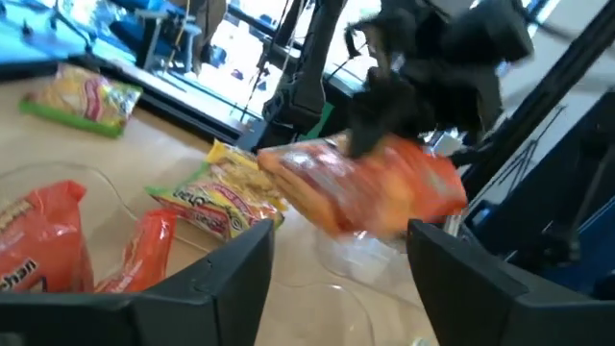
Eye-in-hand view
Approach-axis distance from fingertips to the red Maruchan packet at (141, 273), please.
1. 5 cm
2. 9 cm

1

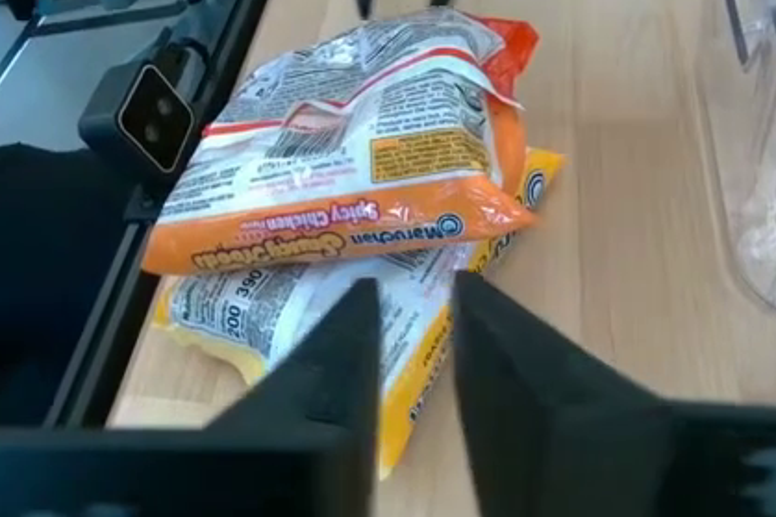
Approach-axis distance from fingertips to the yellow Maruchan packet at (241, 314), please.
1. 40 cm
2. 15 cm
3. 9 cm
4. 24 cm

3

